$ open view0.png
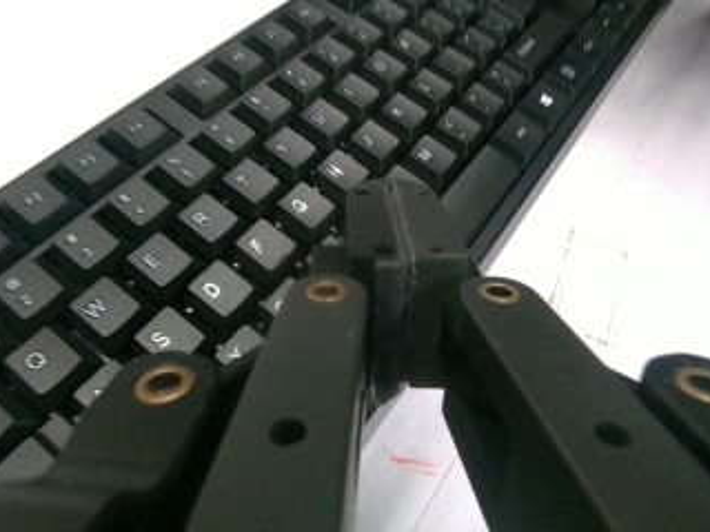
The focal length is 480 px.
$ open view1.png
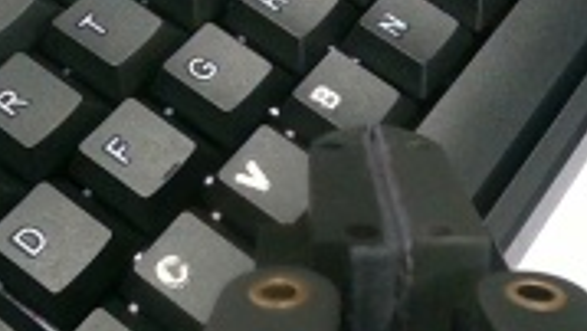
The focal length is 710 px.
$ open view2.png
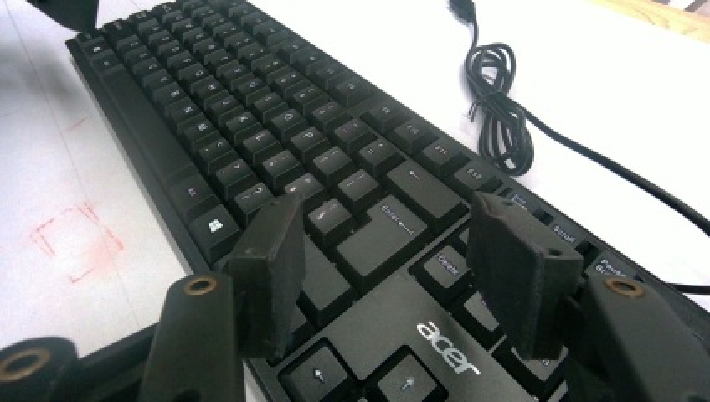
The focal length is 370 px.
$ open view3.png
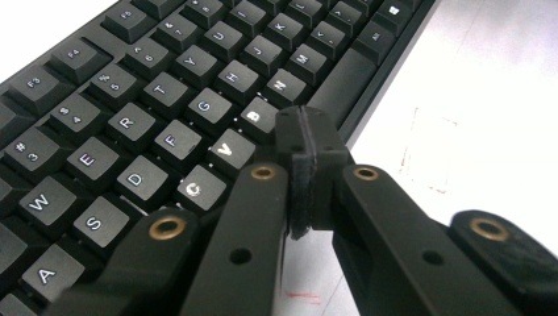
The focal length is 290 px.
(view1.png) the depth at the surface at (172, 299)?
Approximately 9.9 centimeters.
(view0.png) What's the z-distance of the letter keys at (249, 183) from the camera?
Approximately 15.2 centimeters.
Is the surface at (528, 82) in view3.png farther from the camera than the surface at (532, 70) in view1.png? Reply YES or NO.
YES.
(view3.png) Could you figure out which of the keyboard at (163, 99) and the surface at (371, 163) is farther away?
The surface at (371, 163).
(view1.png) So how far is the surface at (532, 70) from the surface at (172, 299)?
Approximately 7.3 centimeters.
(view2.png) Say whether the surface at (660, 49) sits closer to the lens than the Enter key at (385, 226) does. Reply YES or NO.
NO.
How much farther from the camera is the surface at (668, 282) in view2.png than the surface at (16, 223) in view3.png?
5.7 centimeters.
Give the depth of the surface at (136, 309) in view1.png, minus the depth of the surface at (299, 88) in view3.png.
-2.2 centimeters.
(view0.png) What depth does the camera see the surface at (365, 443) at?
Approximately 13.9 centimeters.
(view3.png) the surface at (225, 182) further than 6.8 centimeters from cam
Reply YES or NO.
YES.
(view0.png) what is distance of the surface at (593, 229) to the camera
Approximately 19.1 centimeters.
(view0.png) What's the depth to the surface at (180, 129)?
Approximately 16.2 centimeters.
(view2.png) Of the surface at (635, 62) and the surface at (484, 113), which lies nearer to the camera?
The surface at (484, 113).
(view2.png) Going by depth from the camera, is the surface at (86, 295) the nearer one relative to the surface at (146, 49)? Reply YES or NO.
YES.
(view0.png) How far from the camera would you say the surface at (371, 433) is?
Approximately 14.1 centimeters.
